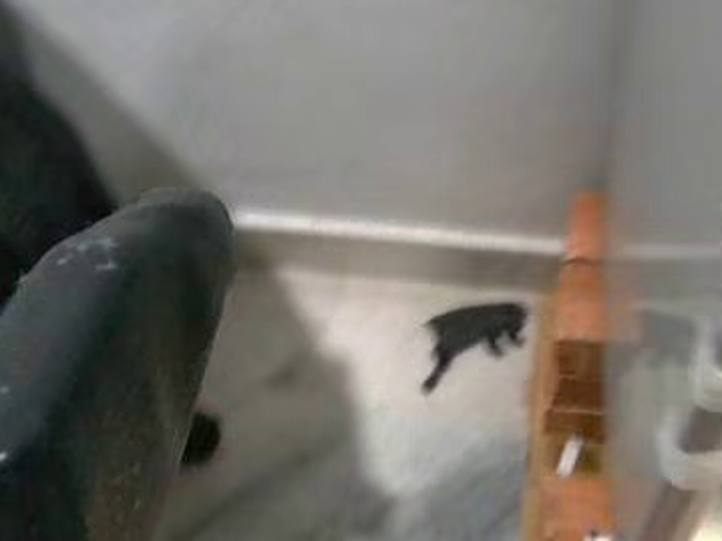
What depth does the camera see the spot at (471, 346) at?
934 mm.
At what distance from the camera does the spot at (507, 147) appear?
835 mm.
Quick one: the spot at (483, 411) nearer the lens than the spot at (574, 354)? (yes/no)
No.
